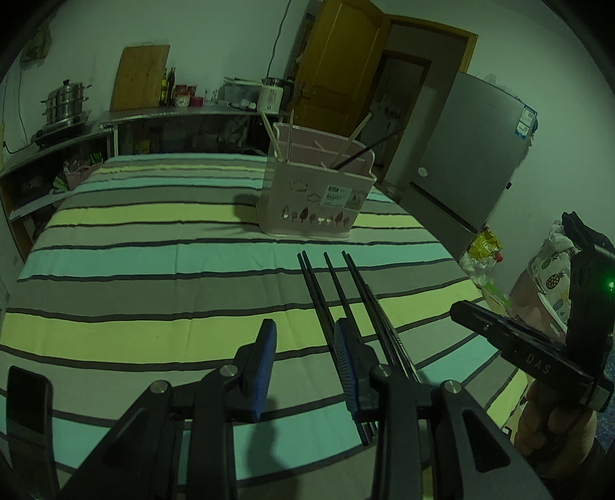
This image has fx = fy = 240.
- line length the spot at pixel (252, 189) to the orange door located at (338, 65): 66.2 in
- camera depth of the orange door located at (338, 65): 51.8 in
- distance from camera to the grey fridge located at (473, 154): 34.6 in
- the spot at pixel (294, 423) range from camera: 6.2 in
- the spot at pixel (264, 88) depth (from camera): 44.1 in
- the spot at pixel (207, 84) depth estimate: 45.8 in
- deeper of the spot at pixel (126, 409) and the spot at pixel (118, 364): the spot at pixel (118, 364)
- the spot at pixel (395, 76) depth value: 103.0 in
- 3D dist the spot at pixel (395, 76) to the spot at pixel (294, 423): 164.3 in
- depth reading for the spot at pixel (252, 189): 16.2 in
